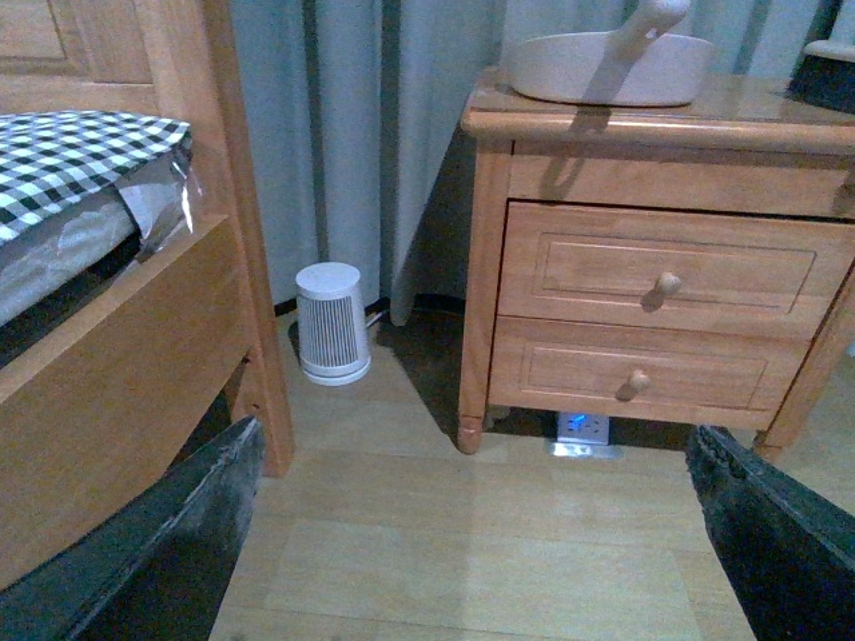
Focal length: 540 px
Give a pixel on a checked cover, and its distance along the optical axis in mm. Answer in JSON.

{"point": [67, 152], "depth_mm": 379}

